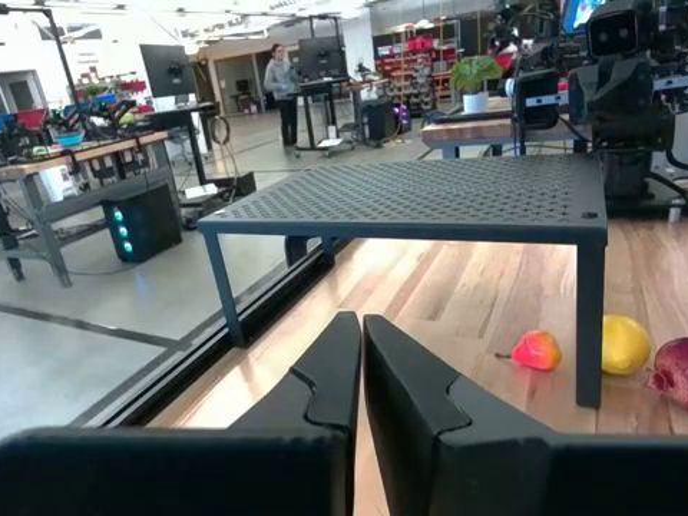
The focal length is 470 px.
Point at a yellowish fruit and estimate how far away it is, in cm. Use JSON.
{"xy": [627, 343], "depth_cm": 34.4}
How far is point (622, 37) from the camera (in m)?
0.45
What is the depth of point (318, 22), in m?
4.00
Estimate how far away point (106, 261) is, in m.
2.86
